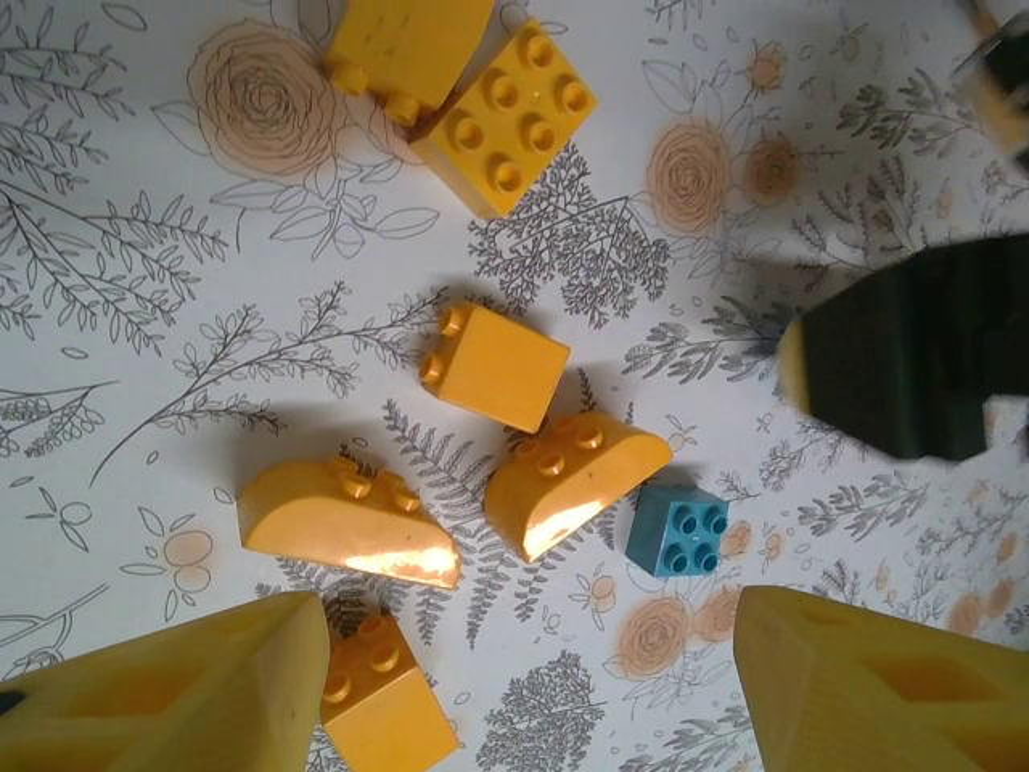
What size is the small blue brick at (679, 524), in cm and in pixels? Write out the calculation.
Real size ≈ 3.6 cm
Endpoints: (668, 576), (688, 488)
Size in pixels = √((688 - 668)² + (576 - 488)²) = 90 px
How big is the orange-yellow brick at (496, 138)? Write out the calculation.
Real size ≈ 5.0 cm
Endpoints: (450, 187), (568, 64)
Size in pixels = √((568 - 450)² + (187 - 64)²) = 170 px
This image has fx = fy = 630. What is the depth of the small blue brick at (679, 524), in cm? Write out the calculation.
Distance from the camera = focal length × real size / size in pixels = 630 × 3.6 / 90 = 25.2 cm
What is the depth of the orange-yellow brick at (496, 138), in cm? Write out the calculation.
Distance from the camera = focal length × real size / size in pixels = 630 × 5.0 / 170 = 18.5 cm
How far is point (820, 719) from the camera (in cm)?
6.8
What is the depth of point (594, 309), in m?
0.23
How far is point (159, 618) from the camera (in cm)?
18.4
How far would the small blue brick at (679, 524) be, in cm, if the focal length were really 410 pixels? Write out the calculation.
Distance from the camera = focal length × real size / size in pixels = 410 × 3.6 / 90 = 16.4 cm
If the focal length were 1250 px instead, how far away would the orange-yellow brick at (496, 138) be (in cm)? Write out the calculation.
Distance from the camera = focal length × real size / size in pixels = 1250 × 5.0 / 170 = 36.8 cm
